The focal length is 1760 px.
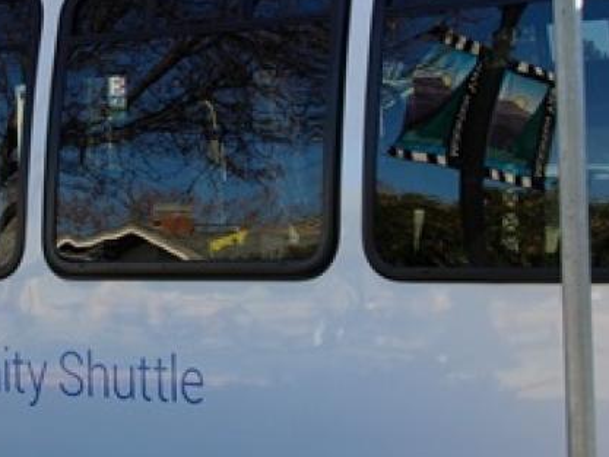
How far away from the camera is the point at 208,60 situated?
221 inches

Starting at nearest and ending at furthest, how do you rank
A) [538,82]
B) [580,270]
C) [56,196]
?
[580,270] → [538,82] → [56,196]

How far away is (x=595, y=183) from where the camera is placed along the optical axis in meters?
4.90

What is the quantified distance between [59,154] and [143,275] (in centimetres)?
60

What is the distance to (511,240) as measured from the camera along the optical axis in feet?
16.3

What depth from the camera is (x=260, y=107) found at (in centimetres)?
551

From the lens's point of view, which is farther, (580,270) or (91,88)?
(91,88)

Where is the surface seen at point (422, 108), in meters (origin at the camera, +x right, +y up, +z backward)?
(0.35, 0.35, -5.19)

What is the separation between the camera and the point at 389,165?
522 cm

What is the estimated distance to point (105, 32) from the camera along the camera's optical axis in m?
5.88

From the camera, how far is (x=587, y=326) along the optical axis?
3.40 meters

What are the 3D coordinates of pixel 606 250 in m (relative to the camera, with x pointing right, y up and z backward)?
(0.82, -0.06, -4.83)

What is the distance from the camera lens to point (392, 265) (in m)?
5.15

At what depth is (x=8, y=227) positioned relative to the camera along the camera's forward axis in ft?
19.7

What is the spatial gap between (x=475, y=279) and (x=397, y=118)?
1.85 feet

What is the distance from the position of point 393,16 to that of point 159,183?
0.99 m

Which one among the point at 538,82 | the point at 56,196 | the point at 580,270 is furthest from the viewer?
the point at 56,196

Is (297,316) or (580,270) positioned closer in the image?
(580,270)

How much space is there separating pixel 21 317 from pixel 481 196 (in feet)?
5.70

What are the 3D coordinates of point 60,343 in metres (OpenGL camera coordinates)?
(-0.81, -0.38, -5.79)

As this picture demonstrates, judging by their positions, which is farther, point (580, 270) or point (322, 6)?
point (322, 6)

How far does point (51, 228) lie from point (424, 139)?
4.65 ft

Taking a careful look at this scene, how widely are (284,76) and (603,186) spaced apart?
1.11m
